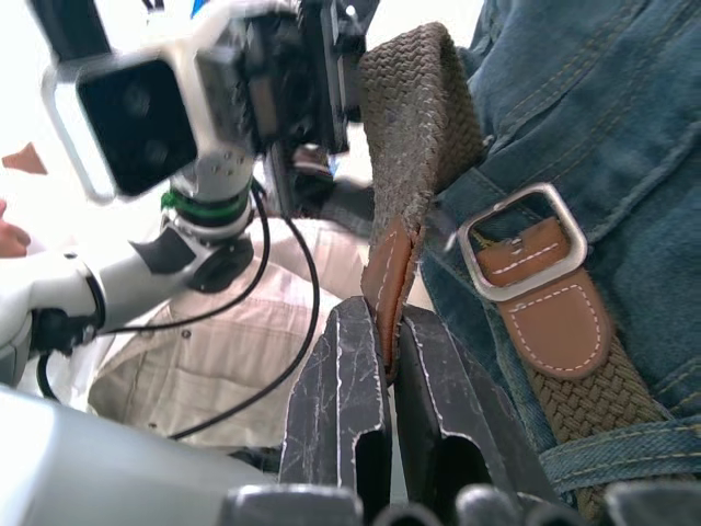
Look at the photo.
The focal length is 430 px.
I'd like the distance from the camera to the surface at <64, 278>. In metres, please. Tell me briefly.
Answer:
The surface at <64, 278> appears at a camera distance of 0.281 m.
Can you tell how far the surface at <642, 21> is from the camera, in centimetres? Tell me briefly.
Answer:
The estimated depth of the surface at <642, 21> from the camera is 17.1 cm.
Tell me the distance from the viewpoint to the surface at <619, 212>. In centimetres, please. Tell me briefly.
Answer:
The distance between the lens and the surface at <619, 212> is 15.3 cm.
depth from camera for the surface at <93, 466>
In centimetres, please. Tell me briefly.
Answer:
The camera sees the surface at <93, 466> at a depth of 18.9 cm.
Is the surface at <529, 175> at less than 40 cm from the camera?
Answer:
Yes
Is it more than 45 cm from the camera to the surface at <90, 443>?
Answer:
No
